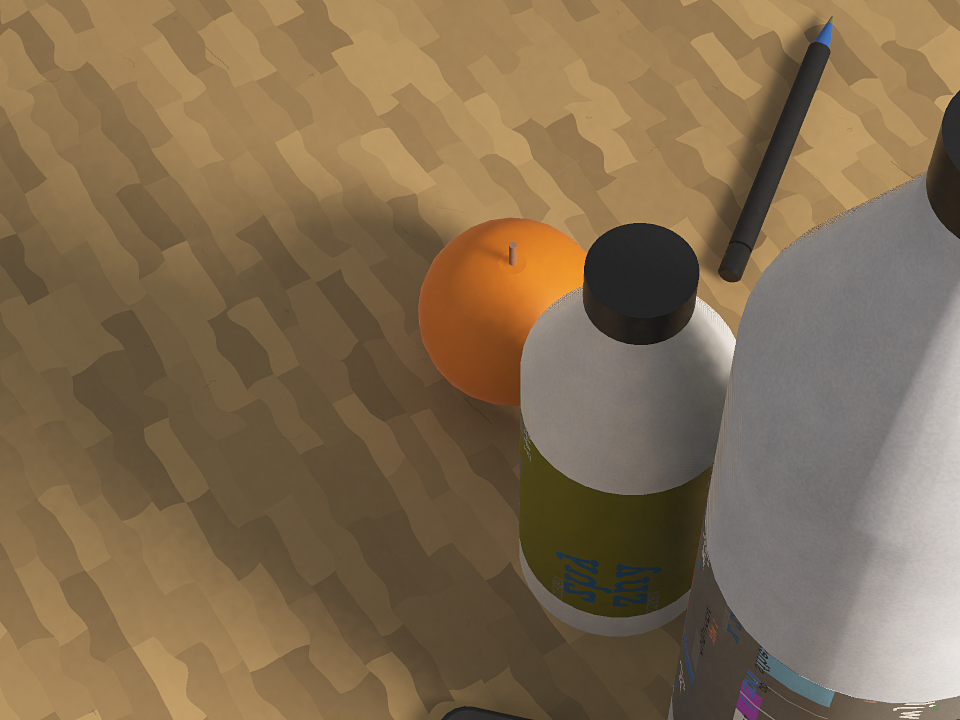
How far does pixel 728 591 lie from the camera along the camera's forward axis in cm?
47.1

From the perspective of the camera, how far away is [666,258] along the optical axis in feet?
1.70

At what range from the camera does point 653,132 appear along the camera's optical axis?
74.6cm

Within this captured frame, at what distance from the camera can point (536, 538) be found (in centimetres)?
61.1

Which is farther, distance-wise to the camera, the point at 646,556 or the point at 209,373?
the point at 209,373

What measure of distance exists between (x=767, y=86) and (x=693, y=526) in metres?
0.23

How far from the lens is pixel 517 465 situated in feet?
2.21

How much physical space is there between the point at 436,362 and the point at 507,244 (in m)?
0.05

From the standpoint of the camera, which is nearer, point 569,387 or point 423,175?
point 569,387

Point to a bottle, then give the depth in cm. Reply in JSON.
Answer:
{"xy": [621, 435], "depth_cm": 53.8}

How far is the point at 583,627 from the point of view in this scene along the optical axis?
0.64 metres

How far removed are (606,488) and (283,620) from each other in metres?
0.14

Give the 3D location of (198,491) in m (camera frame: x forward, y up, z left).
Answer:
(0.669, -0.044, 0.095)

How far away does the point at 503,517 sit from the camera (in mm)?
662

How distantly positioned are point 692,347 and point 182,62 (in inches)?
12.27

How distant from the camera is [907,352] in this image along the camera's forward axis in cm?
37.8

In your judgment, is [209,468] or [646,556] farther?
[209,468]

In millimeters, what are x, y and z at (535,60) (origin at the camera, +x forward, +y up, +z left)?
(765, 115, -21)
